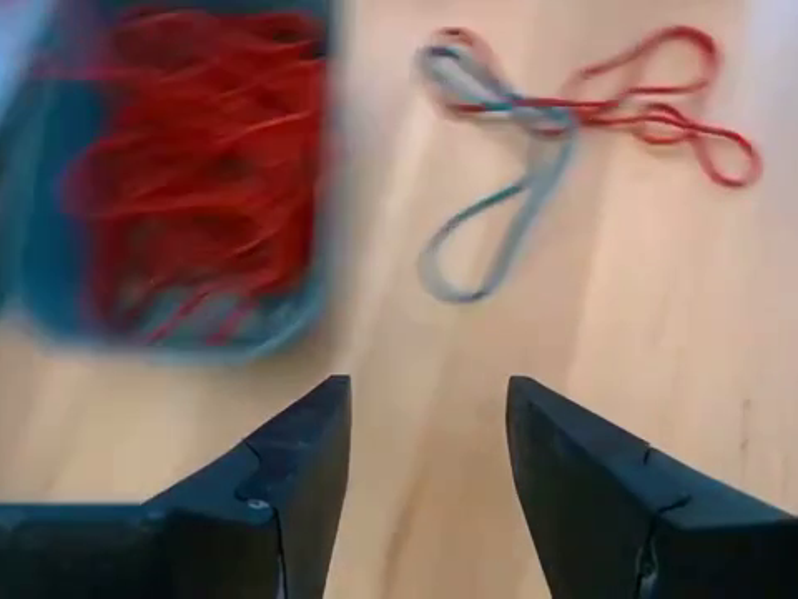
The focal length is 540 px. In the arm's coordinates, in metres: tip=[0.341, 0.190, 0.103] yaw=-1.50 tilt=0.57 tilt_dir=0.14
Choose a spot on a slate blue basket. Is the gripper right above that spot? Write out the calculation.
Slate blue basket: pixel (163, 316)
Spot straight below the gripper: (422, 413)
Error right in the image ≈ -0.102 m
Error up in the image ≈ 0.037 m
Image right, in the arm's axes = (cos(yaw), sin(yaw)) = (cos(-1.50), sin(-1.50)) = (0.071, -0.997)
Image up, in the arm's axes = (-sin(yaw), cos(yaw)) = (0.997, 0.071)
Move = error right × image right + error up × image up = -0.102 × (0.071, -0.997) + 0.037 × (0.997, 0.071) = (0.030, 0.104) m
New position = tip + move = (0.341, 0.190) + (0.030, 0.104) = (0.371, 0.294) m
Length of the move = √(0.030² + 0.104²) = 0.108 m
Lined up (within 0.02 m)? 0.108 ≥ 0.02, so no
